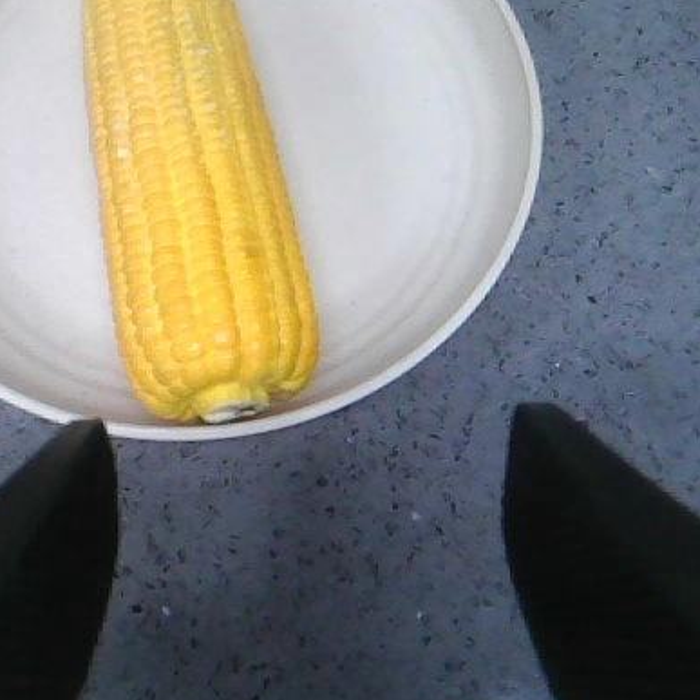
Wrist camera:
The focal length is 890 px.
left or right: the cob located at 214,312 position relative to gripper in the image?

left

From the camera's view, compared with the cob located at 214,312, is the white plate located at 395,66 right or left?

right

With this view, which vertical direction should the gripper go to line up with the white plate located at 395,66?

up

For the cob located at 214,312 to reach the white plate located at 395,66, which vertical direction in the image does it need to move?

up

